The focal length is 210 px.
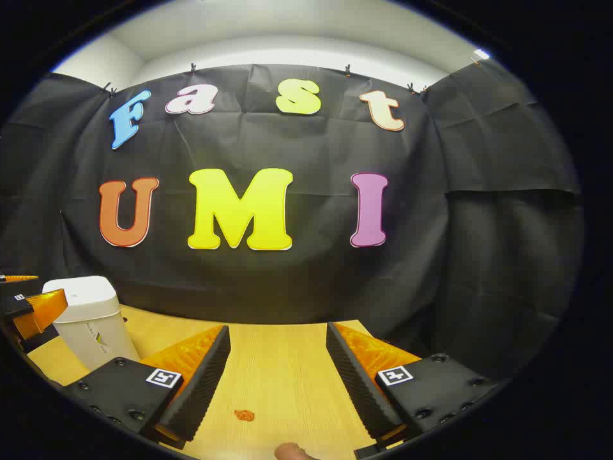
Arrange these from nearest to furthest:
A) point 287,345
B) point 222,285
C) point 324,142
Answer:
1. point 287,345
2. point 222,285
3. point 324,142

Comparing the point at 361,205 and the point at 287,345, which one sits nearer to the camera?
the point at 287,345

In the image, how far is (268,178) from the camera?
2.225 ft

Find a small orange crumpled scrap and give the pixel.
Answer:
[244,415]

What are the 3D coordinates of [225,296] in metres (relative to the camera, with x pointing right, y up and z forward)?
(-0.285, -0.268, 0.656)

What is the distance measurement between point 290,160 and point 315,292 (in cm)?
55.0

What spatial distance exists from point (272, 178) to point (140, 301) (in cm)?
76.2

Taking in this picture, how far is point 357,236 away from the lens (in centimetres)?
72.2

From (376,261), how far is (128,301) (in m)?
1.036

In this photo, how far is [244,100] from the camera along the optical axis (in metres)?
0.721

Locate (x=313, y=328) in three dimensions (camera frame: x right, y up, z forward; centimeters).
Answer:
(3.5, -40.8, 67.7)

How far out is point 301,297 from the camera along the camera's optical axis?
2.318 feet

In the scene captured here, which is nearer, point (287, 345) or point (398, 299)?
point (287, 345)

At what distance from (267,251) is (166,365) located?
60.6cm

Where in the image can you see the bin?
(87, 313)

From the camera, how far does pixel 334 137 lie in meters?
0.748

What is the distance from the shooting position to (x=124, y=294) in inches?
22.00

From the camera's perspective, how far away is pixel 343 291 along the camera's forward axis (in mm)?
728

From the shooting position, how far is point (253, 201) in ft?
2.178
